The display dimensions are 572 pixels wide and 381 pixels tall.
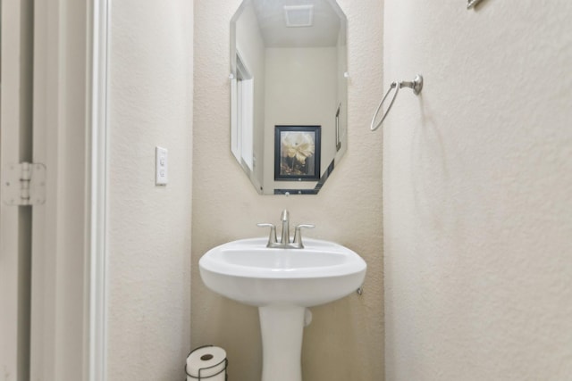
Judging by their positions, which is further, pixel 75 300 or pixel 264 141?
pixel 264 141

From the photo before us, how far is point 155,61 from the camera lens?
2.78 feet

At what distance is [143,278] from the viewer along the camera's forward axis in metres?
0.78

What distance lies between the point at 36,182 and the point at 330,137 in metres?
0.95

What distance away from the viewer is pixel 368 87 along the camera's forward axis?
1.12 metres

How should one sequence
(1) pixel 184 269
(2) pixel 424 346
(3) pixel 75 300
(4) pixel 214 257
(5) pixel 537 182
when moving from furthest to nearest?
(1) pixel 184 269
(4) pixel 214 257
(2) pixel 424 346
(3) pixel 75 300
(5) pixel 537 182

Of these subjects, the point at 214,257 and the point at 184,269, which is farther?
the point at 184,269

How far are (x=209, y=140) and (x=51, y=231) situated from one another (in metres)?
0.70

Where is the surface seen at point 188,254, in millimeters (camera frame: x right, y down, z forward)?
(-410, 269, 1114)

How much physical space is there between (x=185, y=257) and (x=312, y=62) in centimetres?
99

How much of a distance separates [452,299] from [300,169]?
721 mm

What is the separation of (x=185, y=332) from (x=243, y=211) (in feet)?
1.77

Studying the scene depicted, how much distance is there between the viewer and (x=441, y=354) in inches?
25.1

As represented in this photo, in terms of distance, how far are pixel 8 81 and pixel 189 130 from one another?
2.00 feet

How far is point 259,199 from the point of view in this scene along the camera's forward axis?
115 centimetres

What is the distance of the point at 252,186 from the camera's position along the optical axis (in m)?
1.15

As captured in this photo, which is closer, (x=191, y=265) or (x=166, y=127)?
(x=166, y=127)

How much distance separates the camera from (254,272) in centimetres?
73

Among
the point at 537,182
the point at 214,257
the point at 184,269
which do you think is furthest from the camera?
the point at 184,269

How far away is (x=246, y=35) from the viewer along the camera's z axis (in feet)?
3.85

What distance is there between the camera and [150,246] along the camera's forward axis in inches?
32.3

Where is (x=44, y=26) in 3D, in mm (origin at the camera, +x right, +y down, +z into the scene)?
(-500, -340, 551)

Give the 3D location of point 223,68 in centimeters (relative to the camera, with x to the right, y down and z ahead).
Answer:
(-27, -53, 115)
